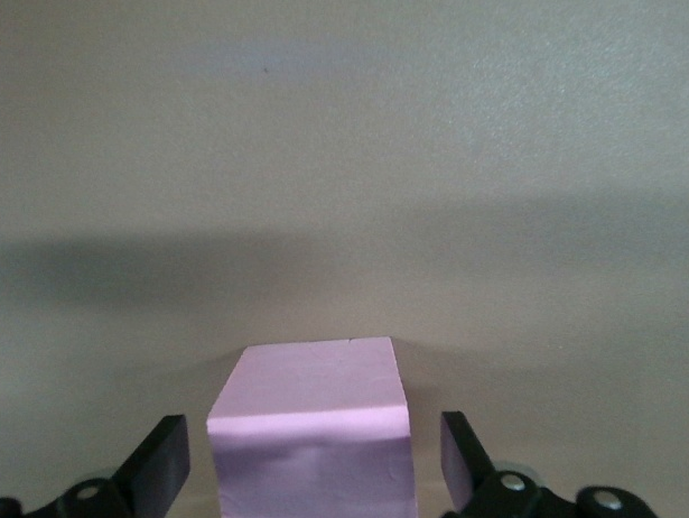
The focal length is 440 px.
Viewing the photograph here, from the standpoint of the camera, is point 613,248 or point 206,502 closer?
point 613,248

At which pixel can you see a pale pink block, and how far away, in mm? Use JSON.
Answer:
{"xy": [310, 400], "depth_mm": 133}

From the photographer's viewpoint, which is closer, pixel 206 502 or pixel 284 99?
pixel 284 99

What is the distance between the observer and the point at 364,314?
0.18 metres

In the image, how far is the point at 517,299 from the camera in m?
0.18

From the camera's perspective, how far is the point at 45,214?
0.18 meters

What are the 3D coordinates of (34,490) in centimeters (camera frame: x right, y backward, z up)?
(-14.5, -20.0, -10.8)

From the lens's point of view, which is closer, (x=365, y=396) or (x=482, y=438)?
(x=365, y=396)

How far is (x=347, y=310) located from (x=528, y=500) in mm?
99

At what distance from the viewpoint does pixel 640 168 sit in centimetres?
16.9

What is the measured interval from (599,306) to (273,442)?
0.464 ft

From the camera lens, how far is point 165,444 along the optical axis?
0.424ft

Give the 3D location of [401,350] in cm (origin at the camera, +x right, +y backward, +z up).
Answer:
(2.4, -18.3, -3.9)

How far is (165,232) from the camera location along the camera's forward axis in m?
0.18

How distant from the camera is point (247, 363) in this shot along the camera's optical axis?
0.17 metres

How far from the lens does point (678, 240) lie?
173 mm

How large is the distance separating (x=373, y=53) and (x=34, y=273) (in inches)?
6.51

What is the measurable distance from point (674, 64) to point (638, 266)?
0.253 ft
